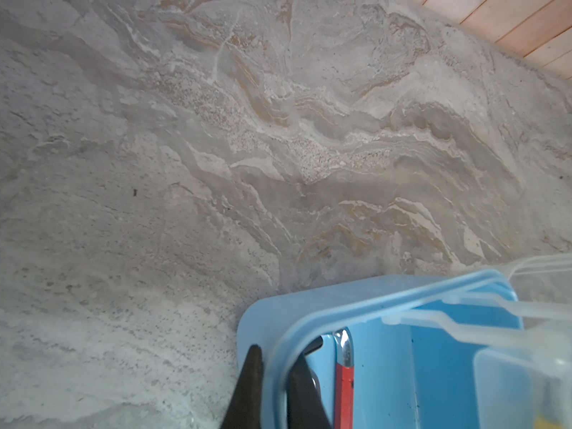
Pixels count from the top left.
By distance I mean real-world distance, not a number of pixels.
The Euclidean distance from pixel (x=19, y=118) to pixel (x=169, y=312) measures 12.2 cm.
Given pixel (x=338, y=400) and pixel (x=169, y=312), the farther one from the lens is pixel (x=338, y=400).
Going straight from pixel (x=159, y=284) to pixel (x=12, y=218) covers 7.5 cm.
Comparing how far pixel (x=296, y=53) and pixel (x=19, y=118) are from the camera, the nearer is pixel (x=19, y=118).
Pixel (x=443, y=157) appears at a camera distance of 24.3 cm.
Pixel (x=338, y=400) and pixel (x=296, y=53) are 23.7 cm apart.
In camera coordinates, pixel (x=12, y=218) has a depth of 11.1 cm.
